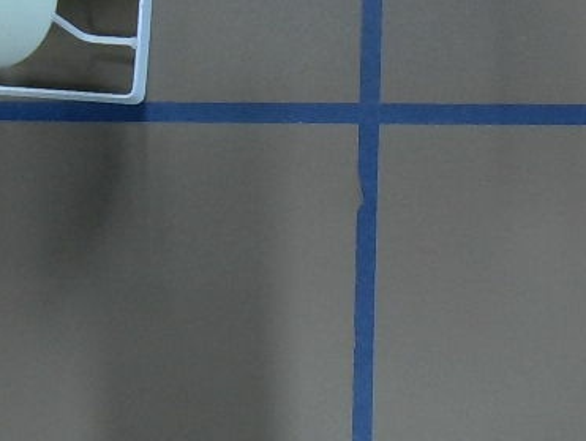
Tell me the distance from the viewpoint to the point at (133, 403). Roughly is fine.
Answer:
36 cm.
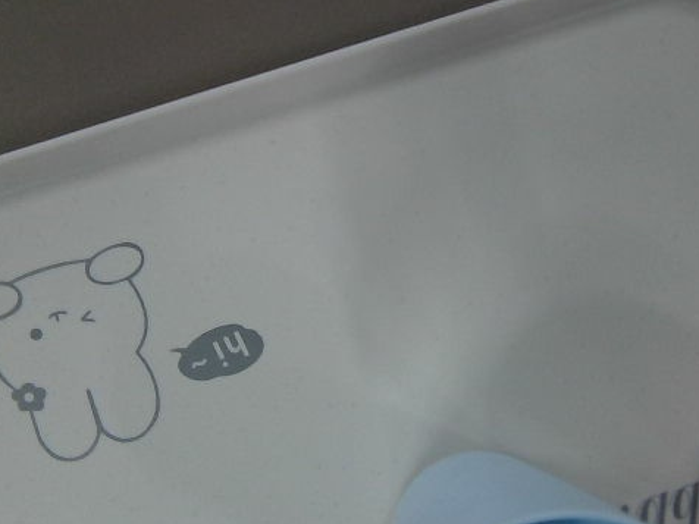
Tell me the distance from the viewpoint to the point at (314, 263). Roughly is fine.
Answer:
22 cm.
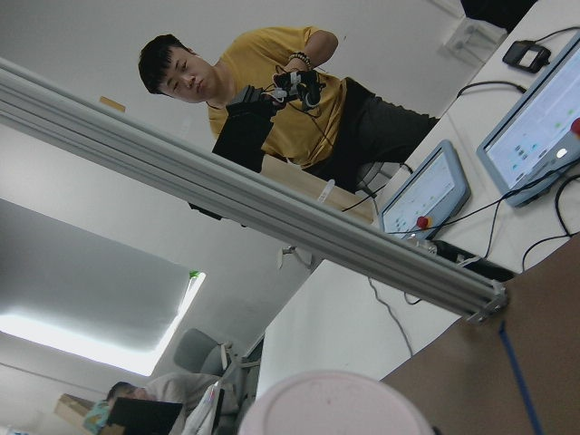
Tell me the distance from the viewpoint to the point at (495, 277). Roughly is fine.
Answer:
66 cm.
